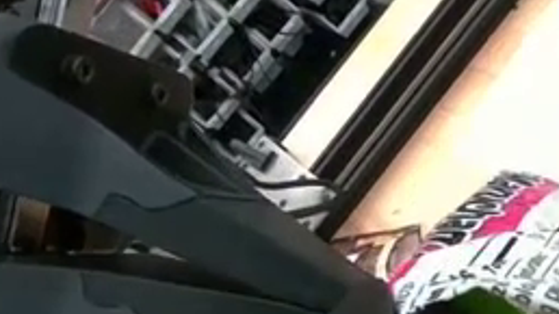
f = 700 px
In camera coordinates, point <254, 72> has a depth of ninety inches.
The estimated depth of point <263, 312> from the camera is five inches.
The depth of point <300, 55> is ninety-two inches.
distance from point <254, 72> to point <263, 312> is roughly eighty-six inches
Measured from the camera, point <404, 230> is twenty-two inches away.
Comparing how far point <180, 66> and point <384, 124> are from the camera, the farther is point <180, 66>.
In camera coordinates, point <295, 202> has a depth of twenty-six inches.
